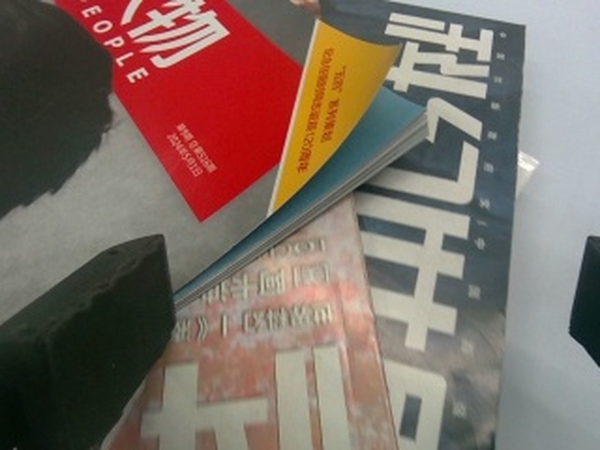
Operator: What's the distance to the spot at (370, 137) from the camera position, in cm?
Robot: 12 cm
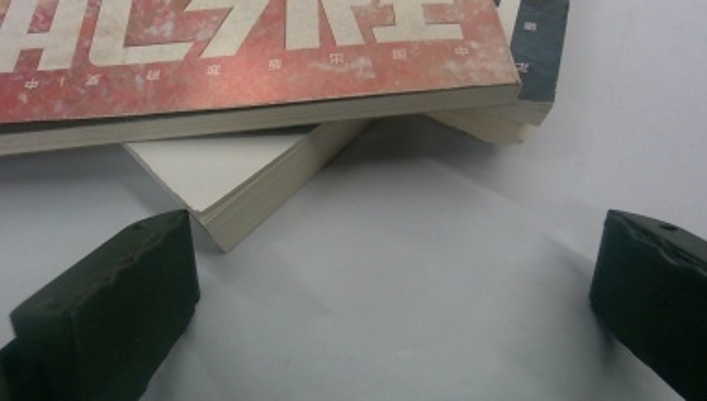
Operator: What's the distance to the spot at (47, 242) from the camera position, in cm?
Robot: 10 cm
